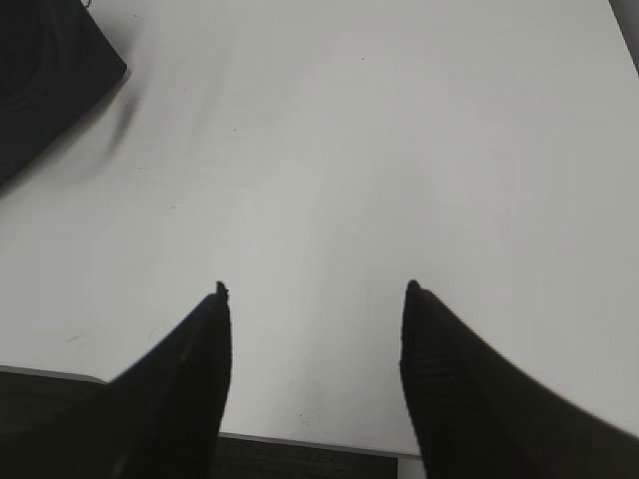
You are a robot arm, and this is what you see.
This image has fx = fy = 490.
sensor-to-pixel column 224, row 20 distance	21.9 inches.
closer: pixel column 79, row 296 or pixel column 352, row 22	Pixel column 79, row 296.
lens-to-pixel column 286, row 386 distance	12.9 inches.
pixel column 199, row 394/pixel column 67, row 161 closer to camera	Pixel column 199, row 394.
pixel column 101, row 133 z distance from camera	17.9 inches.
